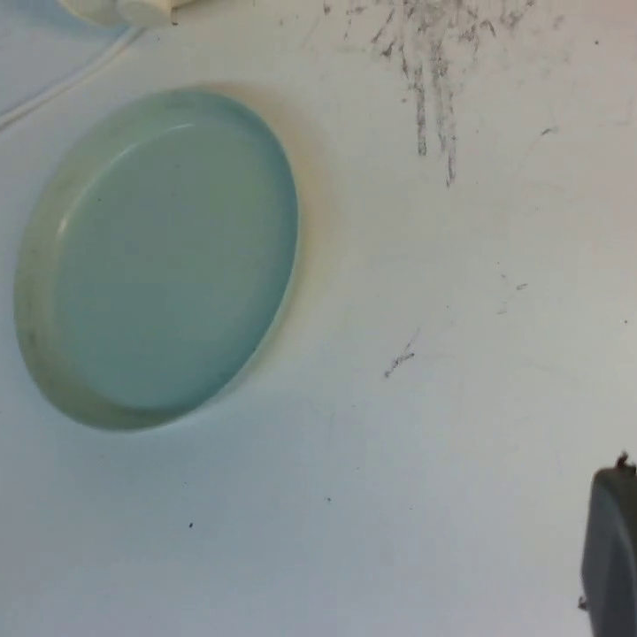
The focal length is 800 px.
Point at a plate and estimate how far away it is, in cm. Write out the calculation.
Location: (157, 255)
Opposite edges: (79, 421), (232, 99)
Apparent size = sqrt((232 - 79)^2 + (421 - 99)^2) = 357 px
Physical size ≈ 19.2 cm
Depth = focal length * physical size / apparent size = 800 * 19.2 / 357 = 43.0 cm
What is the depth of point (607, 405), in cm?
31.8
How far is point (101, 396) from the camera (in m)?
0.442
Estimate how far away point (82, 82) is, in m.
0.523
